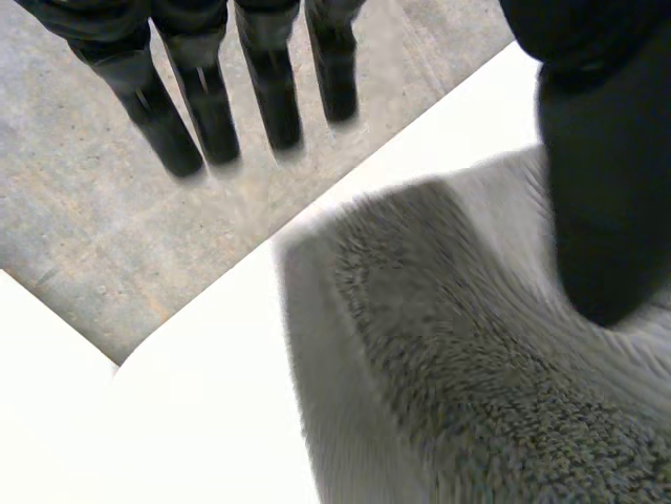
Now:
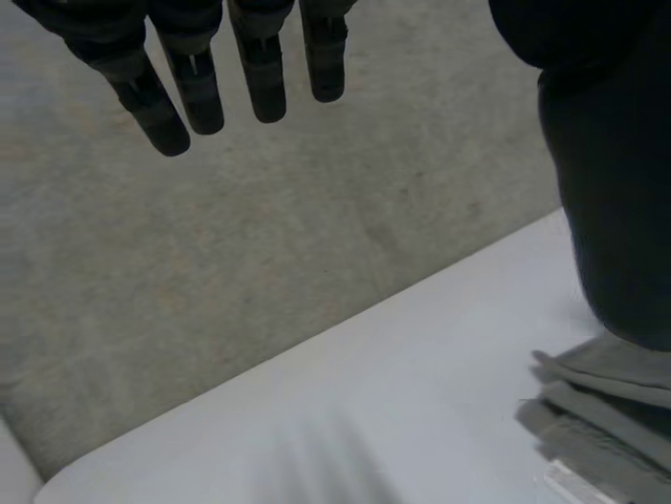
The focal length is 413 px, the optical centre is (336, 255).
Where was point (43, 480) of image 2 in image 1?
[118, 364]
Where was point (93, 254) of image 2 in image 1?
[81, 103]
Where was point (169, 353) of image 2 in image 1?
[207, 207]
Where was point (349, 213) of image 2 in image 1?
out of view
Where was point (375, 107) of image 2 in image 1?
out of view
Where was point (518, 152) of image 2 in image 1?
out of view
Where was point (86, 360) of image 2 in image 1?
[118, 233]
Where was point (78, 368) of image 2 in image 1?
[112, 243]
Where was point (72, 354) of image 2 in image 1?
[100, 229]
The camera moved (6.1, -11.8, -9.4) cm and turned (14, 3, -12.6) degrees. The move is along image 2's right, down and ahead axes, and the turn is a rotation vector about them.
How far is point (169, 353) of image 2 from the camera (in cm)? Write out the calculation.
Same point in image 1: (207, 207)
Lens distortion: small
Corrected for the turn = (207, 207) rotated by (-14, -3, 12.6) degrees = (187, 278)
Parallax in y = 278 − 353 = -75 px
Pixels from centre = 278 − 255 = 23 px
Depth = (focal length × move down − pixels from centre × move ahead) ÷ parallax = (413 × (-11.8) − 23 × (-9.4)) ÷ (-75) = (-4873.4 − (-216.2)) ÷ (-75) = -4657.2 ÷ (-75) = 62.1 cm
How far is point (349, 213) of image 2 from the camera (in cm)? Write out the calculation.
Same point in image 1: out of view, so can't triangulate
Depth ≈ 67.1 cm
